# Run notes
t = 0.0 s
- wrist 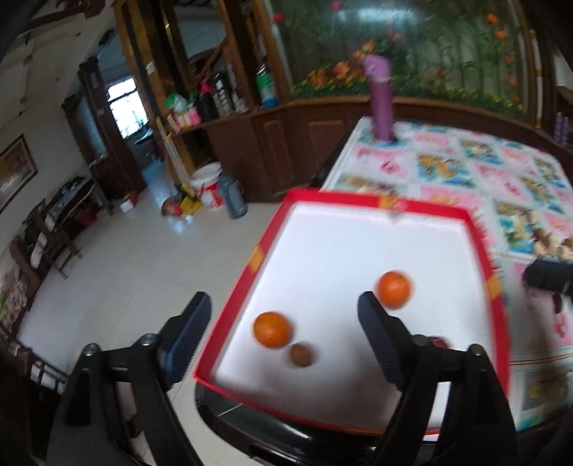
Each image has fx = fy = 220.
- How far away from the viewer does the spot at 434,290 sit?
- approximately 0.182 metres
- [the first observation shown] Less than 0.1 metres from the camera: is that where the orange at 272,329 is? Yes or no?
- no
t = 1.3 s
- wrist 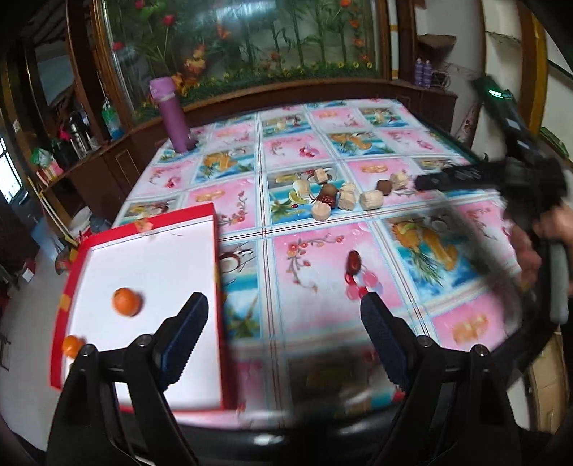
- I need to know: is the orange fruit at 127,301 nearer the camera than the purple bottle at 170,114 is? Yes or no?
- yes
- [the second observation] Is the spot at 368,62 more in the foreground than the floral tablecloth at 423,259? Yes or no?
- no
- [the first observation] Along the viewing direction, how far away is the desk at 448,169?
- approximately 0.348 metres
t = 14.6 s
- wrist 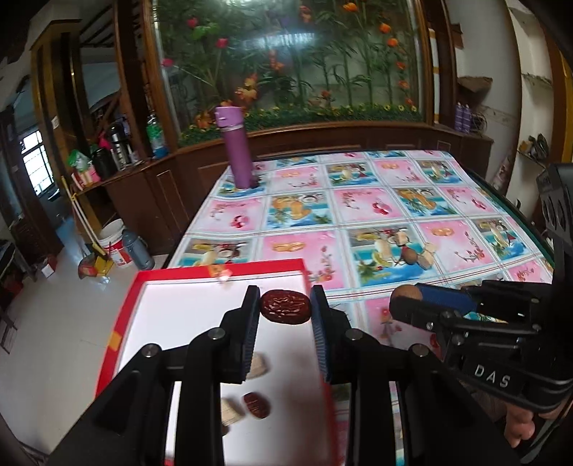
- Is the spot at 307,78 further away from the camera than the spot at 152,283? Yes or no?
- yes
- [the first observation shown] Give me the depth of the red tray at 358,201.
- approximately 0.286 metres
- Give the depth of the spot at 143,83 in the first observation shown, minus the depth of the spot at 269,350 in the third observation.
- 1.139 metres
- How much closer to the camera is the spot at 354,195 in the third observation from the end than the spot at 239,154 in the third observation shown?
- 0.231 metres
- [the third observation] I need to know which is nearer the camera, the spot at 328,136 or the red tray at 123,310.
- the red tray at 123,310
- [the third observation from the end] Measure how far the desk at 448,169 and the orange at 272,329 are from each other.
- approximately 0.438 metres
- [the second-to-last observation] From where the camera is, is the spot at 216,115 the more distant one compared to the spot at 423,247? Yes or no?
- yes
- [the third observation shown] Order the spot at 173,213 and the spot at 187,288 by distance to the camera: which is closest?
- the spot at 187,288
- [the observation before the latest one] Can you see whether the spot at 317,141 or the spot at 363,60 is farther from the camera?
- the spot at 363,60
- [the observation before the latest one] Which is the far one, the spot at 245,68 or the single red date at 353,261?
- the spot at 245,68
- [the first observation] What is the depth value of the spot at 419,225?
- approximately 0.253 metres
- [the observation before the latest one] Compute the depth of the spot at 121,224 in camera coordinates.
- approximately 0.327 metres
